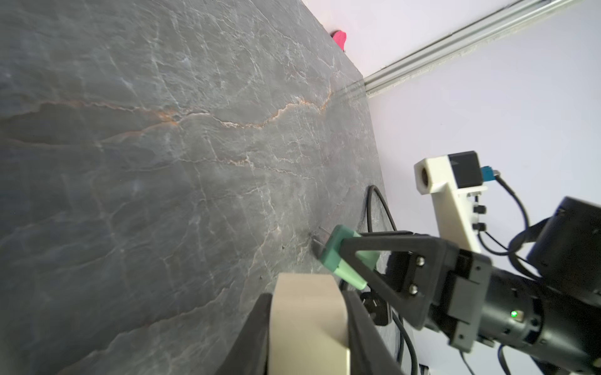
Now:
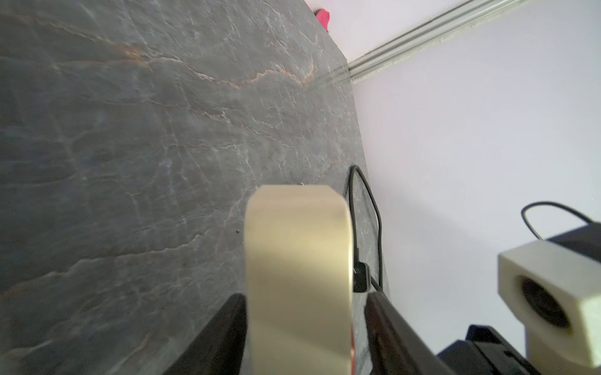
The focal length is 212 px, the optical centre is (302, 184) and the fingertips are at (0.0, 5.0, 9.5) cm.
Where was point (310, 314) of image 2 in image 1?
out of view
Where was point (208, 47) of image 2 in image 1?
[234, 94]
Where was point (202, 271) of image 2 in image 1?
[229, 326]
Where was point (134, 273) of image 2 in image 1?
[166, 339]
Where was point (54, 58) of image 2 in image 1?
[98, 136]
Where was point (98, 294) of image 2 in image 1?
[133, 366]
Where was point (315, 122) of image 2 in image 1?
[333, 148]
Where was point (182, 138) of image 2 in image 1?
[209, 192]
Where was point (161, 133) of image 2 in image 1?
[191, 190]
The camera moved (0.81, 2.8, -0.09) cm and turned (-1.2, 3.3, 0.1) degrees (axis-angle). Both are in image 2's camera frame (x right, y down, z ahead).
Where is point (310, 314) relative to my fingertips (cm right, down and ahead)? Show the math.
Same point in image 1: out of view, so can't triangulate
Depth ~ 6.1 cm
Right of the camera ~ 0.2 cm
Down from the camera ~ 3.5 cm
Offset = (right, down, depth) - fingertips = (0.2, 3.5, 6.1) - (0.0, 5.0, 9.5) = (0.2, -1.5, -3.4) cm
Between the fingers? no
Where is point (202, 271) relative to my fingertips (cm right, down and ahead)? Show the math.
Same point in image 1: (229, 326)
Lens distortion: small
With the camera's turn undone = (229, 326) rotated by (1.2, -3.3, -0.1) degrees = (216, 323)
Parallax in y = 323 - 271 = 52 px
Pixels from centre = 323 - 184 = 139 px
Depth = (focal length * move down - pixels from centre * move ahead) / parallax = (212 * 2.8 - 139 * (-0.09)) / 52 = (593.6 - (-12.51)) / 52 = 606.11 / 52 = 11.7 cm
Right of the camera ~ -5.5 cm
Down from the camera ~ 4.5 cm
Offset = (right, down, depth) - fingertips = (-5.5, 4.5, 11.7) - (0.0, 5.0, 9.5) = (-5.5, -0.5, 2.2) cm
Between the fingers? no
